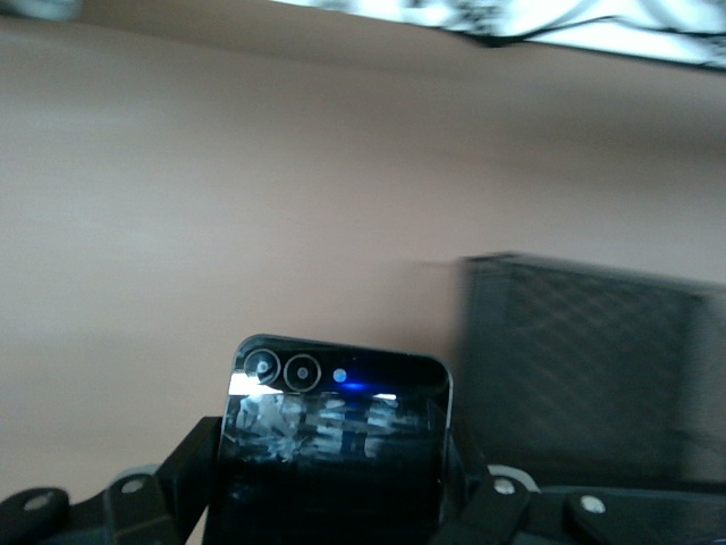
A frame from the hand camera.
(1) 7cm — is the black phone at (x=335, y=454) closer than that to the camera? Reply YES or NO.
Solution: NO
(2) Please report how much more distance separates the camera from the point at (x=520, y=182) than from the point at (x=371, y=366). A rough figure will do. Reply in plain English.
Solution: About 25cm further away.
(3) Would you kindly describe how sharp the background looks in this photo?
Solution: The background looks blurry, with soft, smeared edges.
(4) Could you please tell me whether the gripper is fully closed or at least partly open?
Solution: At least partly open
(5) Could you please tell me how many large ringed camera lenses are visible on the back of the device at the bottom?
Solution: There are two large ringed camera lenses visible.
